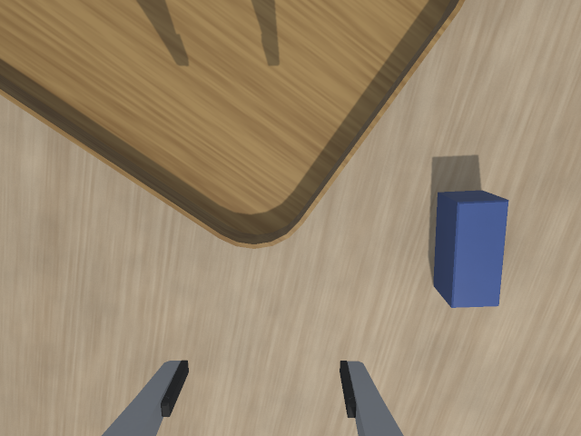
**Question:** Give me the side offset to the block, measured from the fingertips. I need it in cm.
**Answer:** Right 11.6 centimetres.

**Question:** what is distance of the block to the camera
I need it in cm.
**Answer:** About 22.8 centimetres.

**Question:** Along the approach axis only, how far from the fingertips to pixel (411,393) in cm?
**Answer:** About 15.3 centimetres.

